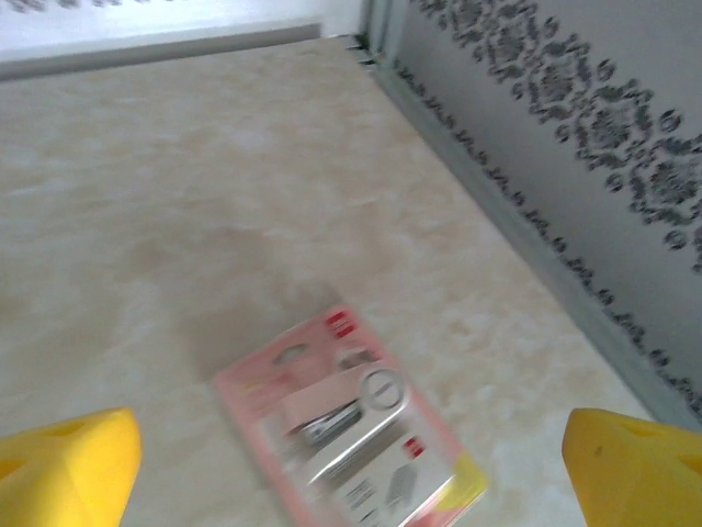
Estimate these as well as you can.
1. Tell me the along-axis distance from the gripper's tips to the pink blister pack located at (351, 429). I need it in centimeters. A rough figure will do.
~9 centimetres.
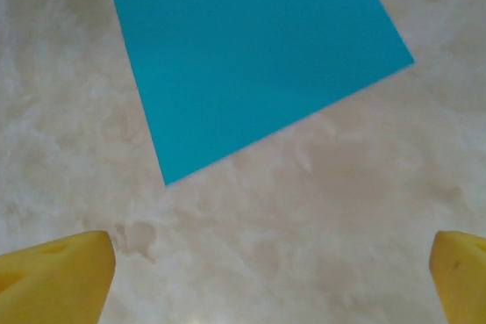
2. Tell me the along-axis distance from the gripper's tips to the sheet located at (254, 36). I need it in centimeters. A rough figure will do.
~19 centimetres.
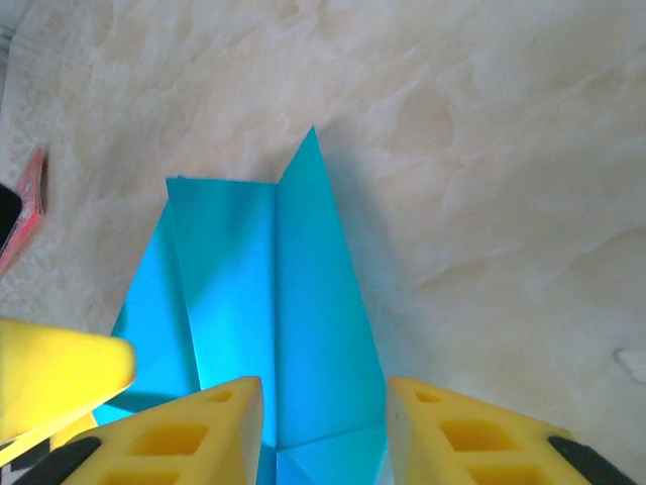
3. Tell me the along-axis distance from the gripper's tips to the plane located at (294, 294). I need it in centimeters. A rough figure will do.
~5 centimetres.
